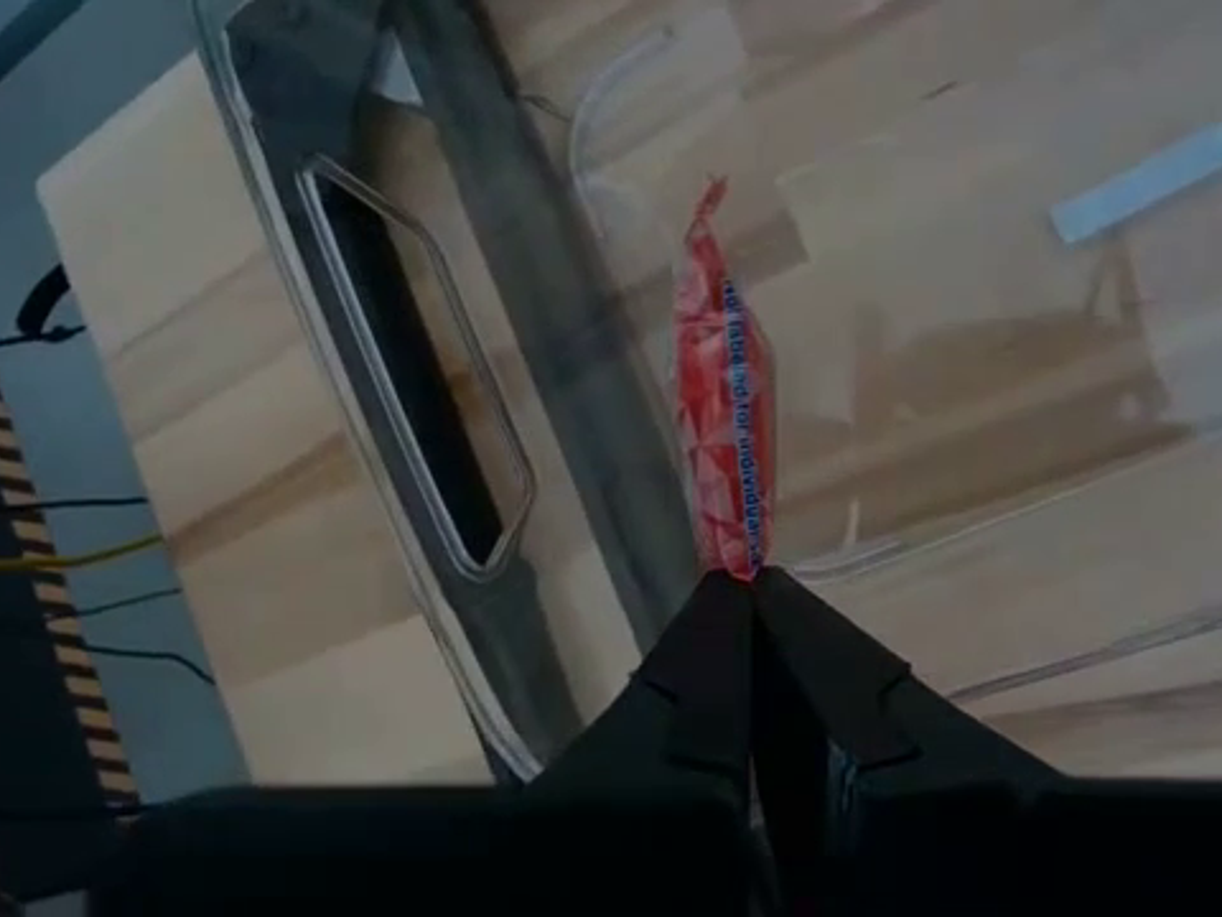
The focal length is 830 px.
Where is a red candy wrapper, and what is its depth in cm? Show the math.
Position in the image: (726, 396)
Edges: (674, 382), (768, 378)
Apparent size = √((768 - 674)² + (382 - 378)²) = 94 px
Physical size ≈ 1.2 cm
Distance = focal length × physical size / apparent size = 830 × 1.2 / 94 = 10.6 cm
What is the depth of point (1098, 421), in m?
0.18
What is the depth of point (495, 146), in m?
0.21
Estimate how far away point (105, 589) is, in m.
1.62
